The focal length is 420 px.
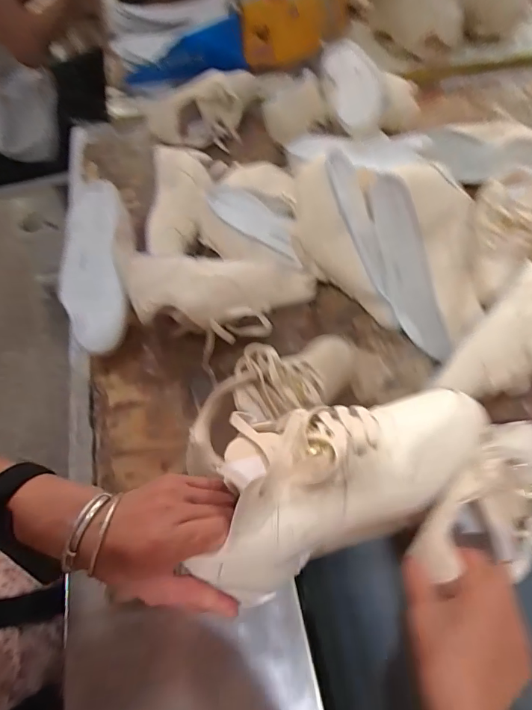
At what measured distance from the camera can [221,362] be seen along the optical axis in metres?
0.582

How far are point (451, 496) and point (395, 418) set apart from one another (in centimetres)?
13.4

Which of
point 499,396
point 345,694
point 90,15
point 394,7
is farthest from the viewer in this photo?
point 90,15

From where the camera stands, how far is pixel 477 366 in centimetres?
50.2

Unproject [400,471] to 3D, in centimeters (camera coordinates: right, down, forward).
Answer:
(8.8, 7.7, 27.8)

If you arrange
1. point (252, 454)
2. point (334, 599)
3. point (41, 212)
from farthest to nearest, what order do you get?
point (41, 212), point (334, 599), point (252, 454)

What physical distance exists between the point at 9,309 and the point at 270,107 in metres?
1.481

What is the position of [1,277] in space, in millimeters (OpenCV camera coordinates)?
(-1069, -312, 1708)

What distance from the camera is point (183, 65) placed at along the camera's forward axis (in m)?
0.929

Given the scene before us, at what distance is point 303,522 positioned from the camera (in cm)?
27.5

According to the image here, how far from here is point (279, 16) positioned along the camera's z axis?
3.050ft

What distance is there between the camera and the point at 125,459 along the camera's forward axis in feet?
1.675

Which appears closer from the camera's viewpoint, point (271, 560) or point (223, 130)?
point (271, 560)

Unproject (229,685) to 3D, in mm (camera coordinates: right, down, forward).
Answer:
(-37, 335, 428)

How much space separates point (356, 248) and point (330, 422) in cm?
28.7

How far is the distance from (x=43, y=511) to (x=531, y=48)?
1337mm

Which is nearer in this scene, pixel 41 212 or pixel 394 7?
pixel 394 7

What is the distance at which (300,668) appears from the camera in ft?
1.385

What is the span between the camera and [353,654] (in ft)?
1.471

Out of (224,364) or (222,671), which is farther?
(224,364)

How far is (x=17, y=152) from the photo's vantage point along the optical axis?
1.236 metres

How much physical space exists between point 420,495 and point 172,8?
122.1cm

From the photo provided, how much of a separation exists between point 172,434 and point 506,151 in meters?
0.698
